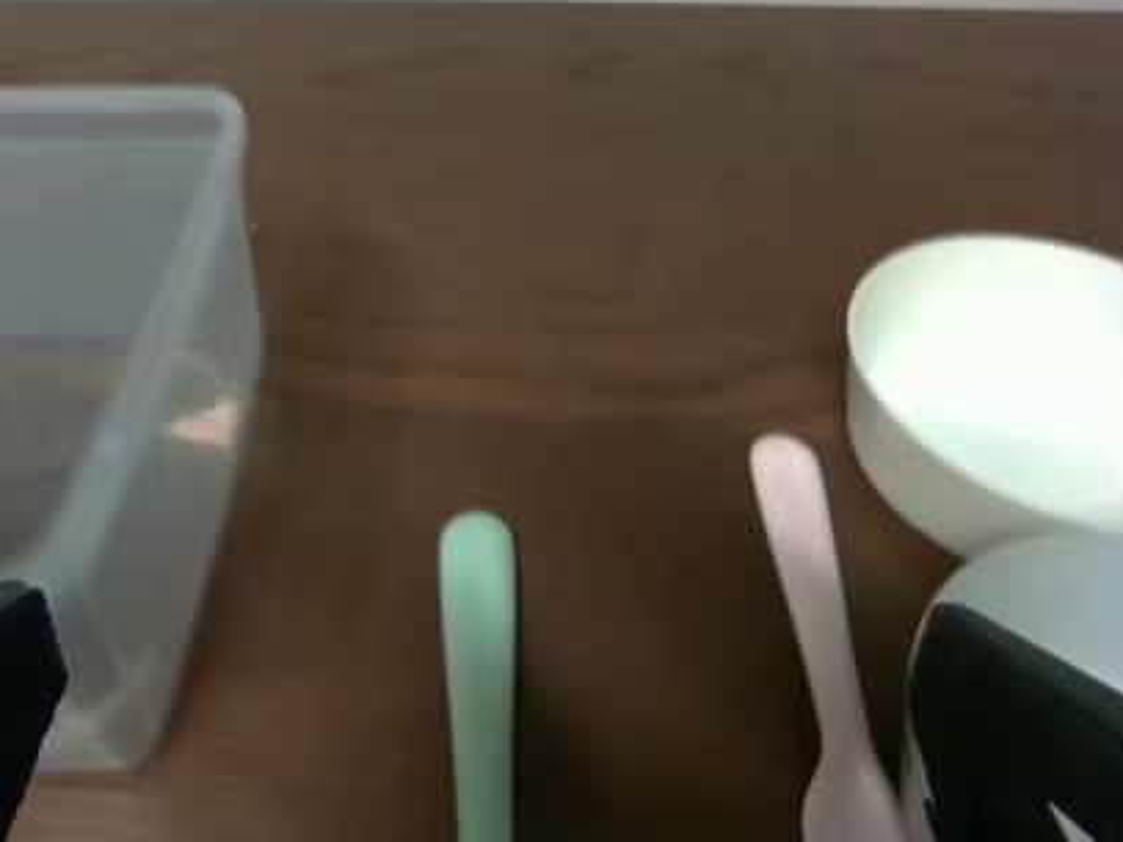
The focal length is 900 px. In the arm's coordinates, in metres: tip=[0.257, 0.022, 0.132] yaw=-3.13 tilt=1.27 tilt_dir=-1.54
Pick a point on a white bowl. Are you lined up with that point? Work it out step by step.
White bowl: at (1071, 404)
Where the gripper would land if lowered vertically: below the image
Gap right in the image ≈ 0.198 m
Gap up in the image ≈ 0.169 m
Image right, in the arm's axes = (cos(yaw), sin(yaw)) = (cos(-3.13), sin(-3.13)) = (-1.000, -0.012)
Image up, in the arm's axes = (-sin(yaw), cos(yaw)) = (0.012, -1.000)
Move = gap right × image right + gap up × image up = 0.198 × (-1.000, -0.012) + 0.169 × (0.012, -1.000) = (-0.196, -0.171) m
Goal = tip + move = (0.257, 0.022) + (-0.196, -0.171) = (0.061, -0.149) m
Length of the move = √((-0.196)² + (-0.171)²) = 0.260 m
Lined up (within 0.02 m)? 0.260 ≥ 0.02, so no
